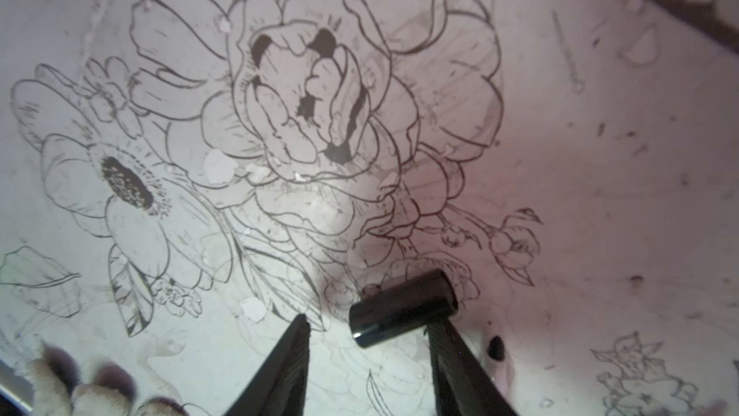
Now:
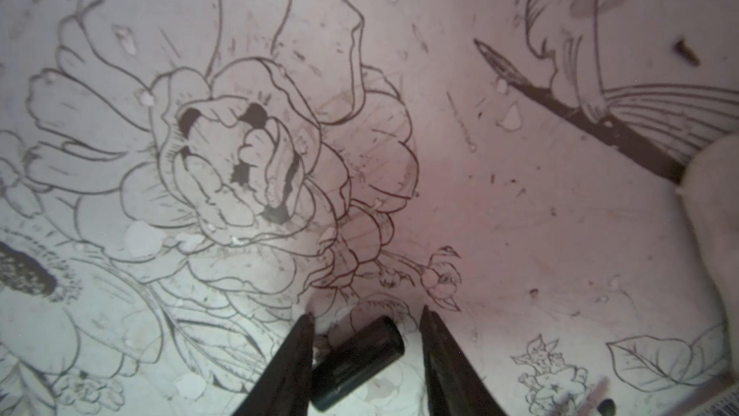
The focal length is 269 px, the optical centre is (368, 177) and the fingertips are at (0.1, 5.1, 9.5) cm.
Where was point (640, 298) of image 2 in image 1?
out of view
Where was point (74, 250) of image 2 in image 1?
[165, 171]
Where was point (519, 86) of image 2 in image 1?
[663, 1]
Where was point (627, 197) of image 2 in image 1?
out of view
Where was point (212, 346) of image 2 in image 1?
[273, 277]
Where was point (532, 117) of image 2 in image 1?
[675, 46]
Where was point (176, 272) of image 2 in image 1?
[245, 202]
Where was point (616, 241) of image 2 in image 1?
out of view
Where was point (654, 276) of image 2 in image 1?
out of view
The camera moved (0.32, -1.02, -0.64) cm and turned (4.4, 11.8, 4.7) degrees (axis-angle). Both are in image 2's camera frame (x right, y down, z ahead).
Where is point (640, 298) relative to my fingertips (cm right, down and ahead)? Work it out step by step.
Same point in image 1: out of view, so can't triangulate
Depth ~ 9.9 cm
Right of the camera ~ 10.1 cm
Down from the camera ~ 4.2 cm
Offset = (right, down, depth) - fingertips = (10.1, 4.2, 9.9) - (0.1, 5.1, 9.5) = (10.0, -0.9, 0.4) cm
Between the fingers? no
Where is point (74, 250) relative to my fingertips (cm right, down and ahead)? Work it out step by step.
Same point in image 1: (165, 171)
Lens distortion: small, but non-square pixels can throw off triangulation
Depth ~ 8.6 cm
Right of the camera ~ -9.5 cm
Down from the camera ~ 2.2 cm
Offset = (right, down, depth) - fingertips = (-9.5, 2.2, 8.6) - (0.1, 5.1, 9.5) = (-9.6, -2.9, -0.9) cm
Between the fingers? no
